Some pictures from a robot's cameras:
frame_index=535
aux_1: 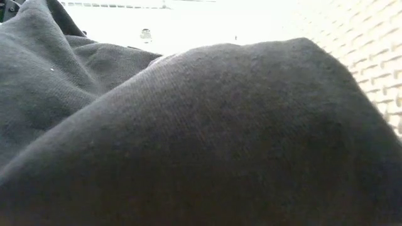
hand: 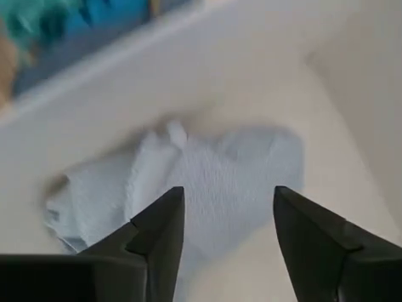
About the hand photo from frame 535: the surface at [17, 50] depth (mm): 340
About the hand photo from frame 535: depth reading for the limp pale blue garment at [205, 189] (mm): 266
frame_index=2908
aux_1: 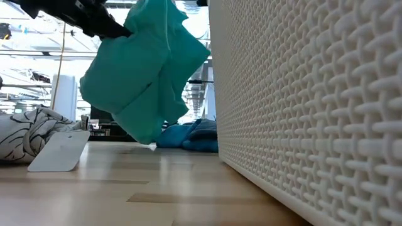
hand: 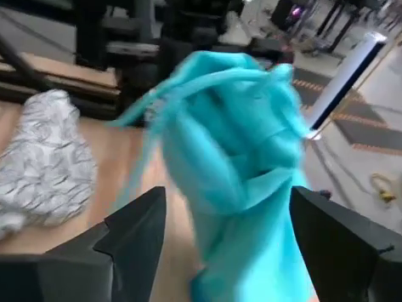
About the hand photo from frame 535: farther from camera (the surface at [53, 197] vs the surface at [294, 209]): surface at [53, 197]
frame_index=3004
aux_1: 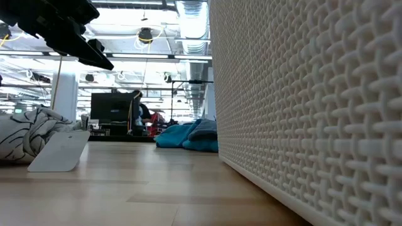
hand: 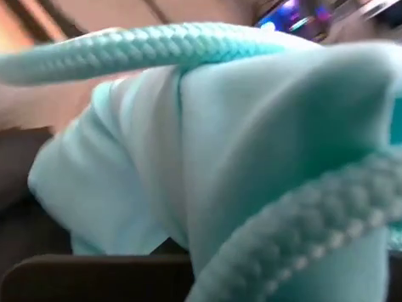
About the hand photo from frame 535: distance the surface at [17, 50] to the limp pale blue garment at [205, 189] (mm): 295
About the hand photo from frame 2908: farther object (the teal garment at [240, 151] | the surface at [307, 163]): surface at [307, 163]
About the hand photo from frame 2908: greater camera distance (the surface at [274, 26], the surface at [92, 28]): surface at [274, 26]
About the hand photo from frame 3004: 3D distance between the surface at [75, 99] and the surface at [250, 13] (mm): 2992
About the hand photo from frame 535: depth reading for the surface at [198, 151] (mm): 261
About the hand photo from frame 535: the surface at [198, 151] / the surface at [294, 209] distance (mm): 180
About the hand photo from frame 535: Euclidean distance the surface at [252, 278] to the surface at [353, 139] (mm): 208
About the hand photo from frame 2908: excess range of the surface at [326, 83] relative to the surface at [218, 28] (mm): 3376
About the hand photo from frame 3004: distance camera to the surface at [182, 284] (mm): 36
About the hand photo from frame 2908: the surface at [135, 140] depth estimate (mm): 549
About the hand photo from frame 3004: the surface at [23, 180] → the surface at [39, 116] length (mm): 102
